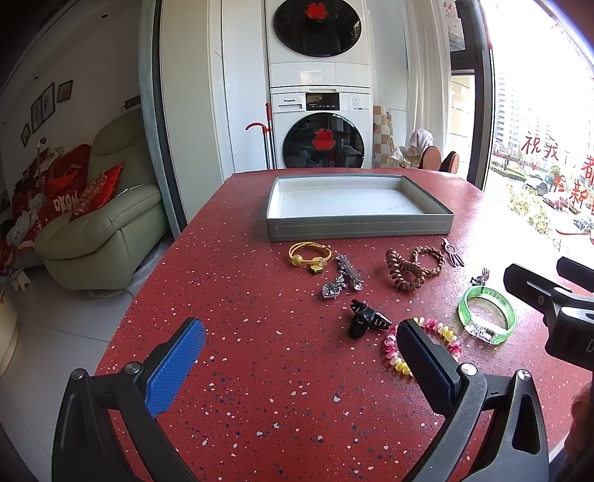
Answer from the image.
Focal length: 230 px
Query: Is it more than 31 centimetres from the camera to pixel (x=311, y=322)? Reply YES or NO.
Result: NO
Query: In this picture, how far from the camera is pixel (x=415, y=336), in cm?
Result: Somewhere near 8.9 centimetres.
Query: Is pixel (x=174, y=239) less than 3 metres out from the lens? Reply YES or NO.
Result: YES
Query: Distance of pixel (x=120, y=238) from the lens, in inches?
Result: Looks like 30.4 inches.
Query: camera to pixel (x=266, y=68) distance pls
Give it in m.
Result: 0.978 metres, roughly.
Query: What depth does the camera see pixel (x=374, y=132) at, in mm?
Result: I'd estimate 1274 millimetres.
